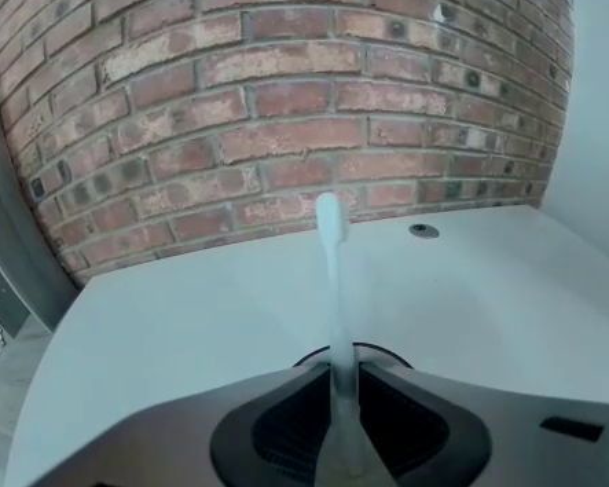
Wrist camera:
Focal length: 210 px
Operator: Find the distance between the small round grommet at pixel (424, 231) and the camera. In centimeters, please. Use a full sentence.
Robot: In this image, the depth of the small round grommet at pixel (424, 231) is roughly 34.9 centimeters.
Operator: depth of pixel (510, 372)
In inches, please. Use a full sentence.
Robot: From the viewpoint of this photo, pixel (510, 372) is 4.8 inches away.
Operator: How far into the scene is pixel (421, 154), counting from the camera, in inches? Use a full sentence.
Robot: The estimated depth of pixel (421, 154) from the camera is 13.5 inches.
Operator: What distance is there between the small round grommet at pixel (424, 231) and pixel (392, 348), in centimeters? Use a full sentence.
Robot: A straight line from the small round grommet at pixel (424, 231) to pixel (392, 348) would be 25.3 centimeters long.
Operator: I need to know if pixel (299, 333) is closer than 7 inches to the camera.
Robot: no
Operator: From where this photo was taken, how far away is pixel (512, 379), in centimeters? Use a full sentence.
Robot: The distance between the lens and pixel (512, 379) is 11.5 centimeters.
